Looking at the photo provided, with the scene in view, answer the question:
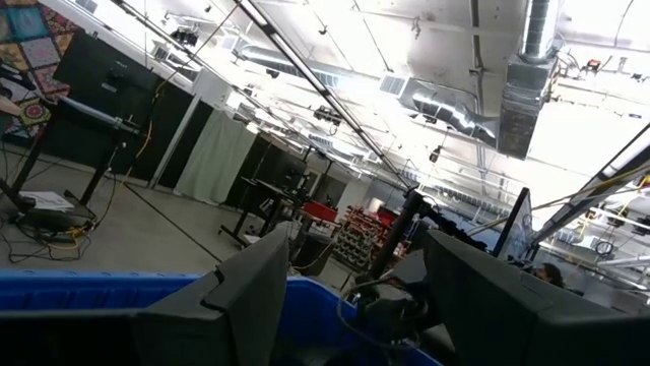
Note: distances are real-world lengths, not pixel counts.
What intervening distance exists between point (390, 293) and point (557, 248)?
5628mm

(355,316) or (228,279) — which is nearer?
(228,279)

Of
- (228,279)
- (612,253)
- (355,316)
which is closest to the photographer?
(228,279)

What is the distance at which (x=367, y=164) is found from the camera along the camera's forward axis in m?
5.675

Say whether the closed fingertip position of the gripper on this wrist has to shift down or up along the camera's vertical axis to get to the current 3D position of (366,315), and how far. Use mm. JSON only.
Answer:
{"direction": "down", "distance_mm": 198}

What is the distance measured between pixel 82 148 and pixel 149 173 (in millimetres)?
1391

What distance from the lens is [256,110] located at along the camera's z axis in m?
5.622

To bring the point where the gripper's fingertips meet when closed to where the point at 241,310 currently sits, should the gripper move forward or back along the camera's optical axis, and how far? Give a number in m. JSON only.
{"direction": "back", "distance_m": 0.047}

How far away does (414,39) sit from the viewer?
10.714 feet

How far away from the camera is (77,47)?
2706mm

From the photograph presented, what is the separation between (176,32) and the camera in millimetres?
4782

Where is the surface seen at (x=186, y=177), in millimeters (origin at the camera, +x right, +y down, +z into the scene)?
(-2104, -129, 4877)

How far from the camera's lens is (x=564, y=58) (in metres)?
2.575

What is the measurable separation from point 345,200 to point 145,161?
3.098 metres

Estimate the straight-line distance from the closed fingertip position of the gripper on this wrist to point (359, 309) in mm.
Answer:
512

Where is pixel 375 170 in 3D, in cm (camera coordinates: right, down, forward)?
(81.4, -27.2, 567.0)

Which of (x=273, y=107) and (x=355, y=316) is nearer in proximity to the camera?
(x=355, y=316)

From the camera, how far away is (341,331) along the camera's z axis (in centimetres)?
61.5

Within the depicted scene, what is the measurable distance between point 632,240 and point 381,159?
3.578 metres

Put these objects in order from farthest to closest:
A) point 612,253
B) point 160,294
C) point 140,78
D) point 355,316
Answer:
point 612,253 > point 140,78 > point 355,316 > point 160,294

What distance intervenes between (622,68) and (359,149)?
362.8cm

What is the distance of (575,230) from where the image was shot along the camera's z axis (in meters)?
4.698

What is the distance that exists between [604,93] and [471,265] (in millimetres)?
3511

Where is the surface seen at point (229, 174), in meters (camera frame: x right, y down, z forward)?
(-1.555, -0.185, 5.174)

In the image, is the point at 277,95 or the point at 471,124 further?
the point at 277,95

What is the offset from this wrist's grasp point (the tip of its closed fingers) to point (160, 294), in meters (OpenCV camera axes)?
(-0.202, 0.105, 0.266)

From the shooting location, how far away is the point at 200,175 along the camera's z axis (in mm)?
4960
